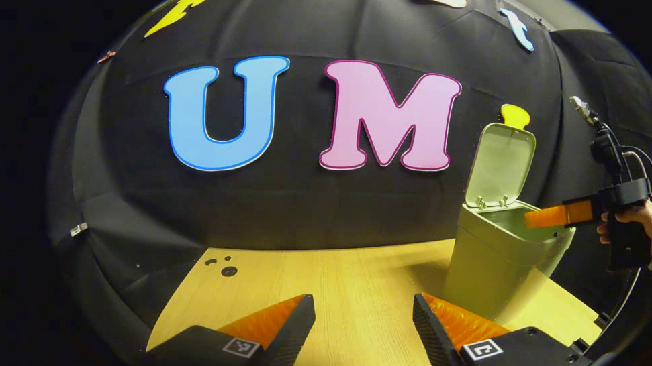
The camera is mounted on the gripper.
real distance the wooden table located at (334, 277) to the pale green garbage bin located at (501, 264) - 431 millimetres
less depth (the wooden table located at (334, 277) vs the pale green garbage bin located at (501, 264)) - the pale green garbage bin
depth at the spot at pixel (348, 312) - 403 millimetres
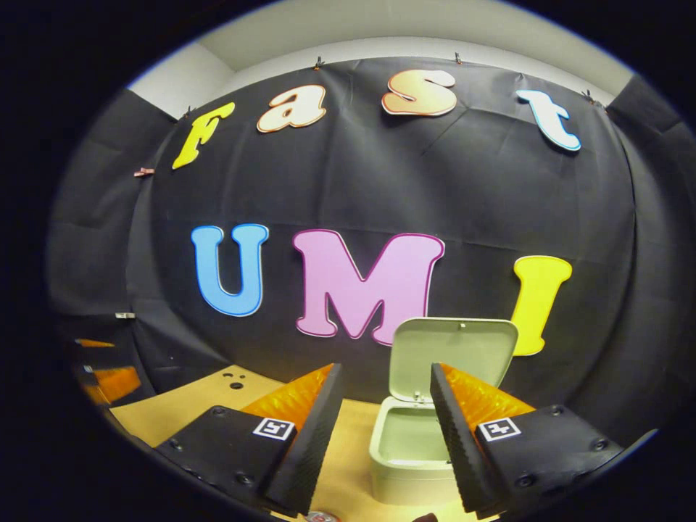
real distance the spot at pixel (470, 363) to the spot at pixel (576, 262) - 402 millimetres
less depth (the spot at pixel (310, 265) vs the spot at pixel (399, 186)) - the spot at pixel (399, 186)
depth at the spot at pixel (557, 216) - 363 millimetres
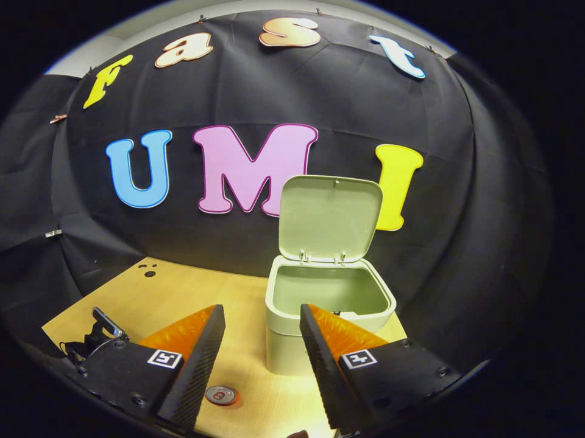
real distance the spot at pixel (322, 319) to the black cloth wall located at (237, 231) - 552 millimetres
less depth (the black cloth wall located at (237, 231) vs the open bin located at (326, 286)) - the open bin
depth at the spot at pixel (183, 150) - 495 millimetres
